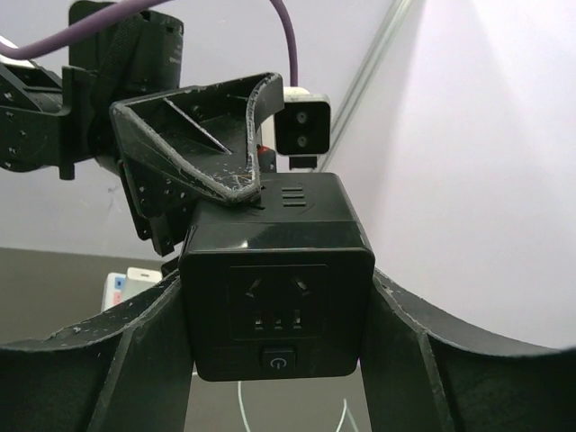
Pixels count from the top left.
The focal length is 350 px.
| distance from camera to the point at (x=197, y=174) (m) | 0.13 |
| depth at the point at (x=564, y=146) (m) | 0.56 |
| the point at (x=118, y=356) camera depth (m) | 0.07 |
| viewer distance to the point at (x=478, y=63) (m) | 0.68 |
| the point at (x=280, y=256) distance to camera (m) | 0.11 |
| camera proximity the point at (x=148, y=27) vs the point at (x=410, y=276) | point at (x=148, y=27) |
